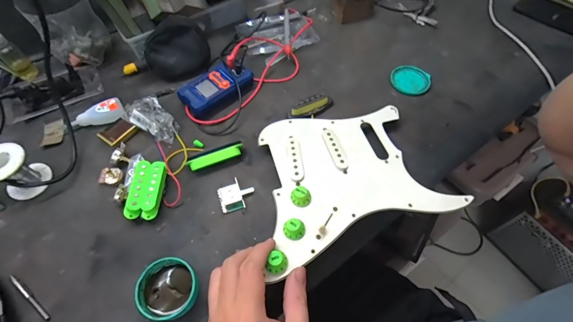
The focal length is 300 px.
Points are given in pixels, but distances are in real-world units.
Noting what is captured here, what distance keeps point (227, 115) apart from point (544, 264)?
1.195 meters

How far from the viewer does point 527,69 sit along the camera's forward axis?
520mm

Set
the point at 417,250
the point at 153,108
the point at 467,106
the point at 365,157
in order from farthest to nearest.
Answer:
1. the point at 417,250
2. the point at 467,106
3. the point at 153,108
4. the point at 365,157

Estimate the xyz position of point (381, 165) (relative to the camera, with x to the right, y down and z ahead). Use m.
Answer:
(0.126, 0.006, 0.401)

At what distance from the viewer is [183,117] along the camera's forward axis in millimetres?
476

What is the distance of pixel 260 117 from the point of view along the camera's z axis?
18.54 inches

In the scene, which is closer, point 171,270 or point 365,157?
point 171,270

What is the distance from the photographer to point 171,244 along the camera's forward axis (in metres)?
0.370

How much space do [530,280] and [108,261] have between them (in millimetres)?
1340

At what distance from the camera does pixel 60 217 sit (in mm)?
386

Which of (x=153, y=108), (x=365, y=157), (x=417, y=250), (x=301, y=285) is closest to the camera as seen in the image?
(x=301, y=285)

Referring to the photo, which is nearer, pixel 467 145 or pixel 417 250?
pixel 467 145

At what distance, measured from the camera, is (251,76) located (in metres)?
0.487

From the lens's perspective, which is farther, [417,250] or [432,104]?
[417,250]

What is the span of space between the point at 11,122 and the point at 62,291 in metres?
0.284

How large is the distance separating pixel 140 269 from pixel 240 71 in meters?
0.315

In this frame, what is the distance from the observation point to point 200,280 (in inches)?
13.67

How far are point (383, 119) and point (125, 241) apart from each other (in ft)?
1.261

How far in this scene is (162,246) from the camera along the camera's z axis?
36.8cm

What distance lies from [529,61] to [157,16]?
63.0 cm

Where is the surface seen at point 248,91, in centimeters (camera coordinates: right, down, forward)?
(-6.2, -11.5, 49.8)

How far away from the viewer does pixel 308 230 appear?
347mm

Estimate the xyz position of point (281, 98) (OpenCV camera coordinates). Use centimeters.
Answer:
(-0.8, -10.1, 48.8)
